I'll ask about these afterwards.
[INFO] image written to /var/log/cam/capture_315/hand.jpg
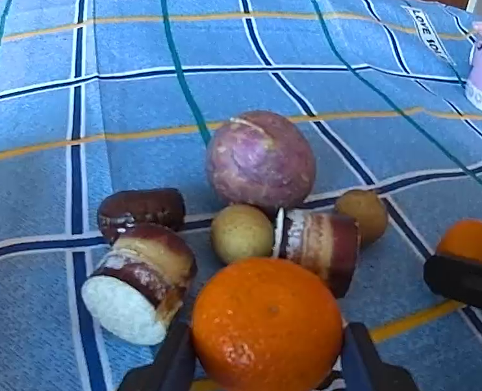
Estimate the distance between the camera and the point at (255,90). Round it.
29 cm.
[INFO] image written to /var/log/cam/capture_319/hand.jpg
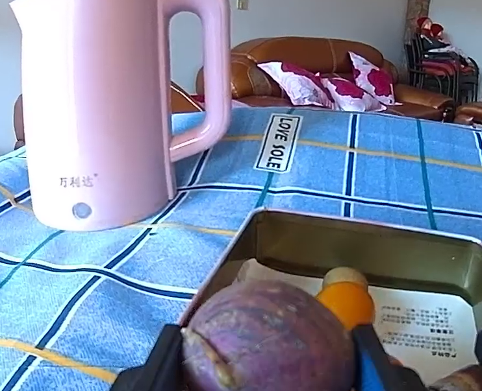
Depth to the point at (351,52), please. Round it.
303 cm.
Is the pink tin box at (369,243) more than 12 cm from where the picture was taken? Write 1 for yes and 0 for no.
1
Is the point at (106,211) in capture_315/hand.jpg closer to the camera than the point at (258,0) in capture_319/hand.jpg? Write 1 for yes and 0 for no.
1
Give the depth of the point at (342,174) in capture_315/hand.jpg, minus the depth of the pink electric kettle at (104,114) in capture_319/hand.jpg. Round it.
-7 cm.
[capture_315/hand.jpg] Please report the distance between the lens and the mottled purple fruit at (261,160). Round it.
16 cm.
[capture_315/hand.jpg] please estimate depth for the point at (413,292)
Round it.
16 cm.
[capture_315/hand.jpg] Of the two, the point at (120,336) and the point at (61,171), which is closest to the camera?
The point at (120,336).
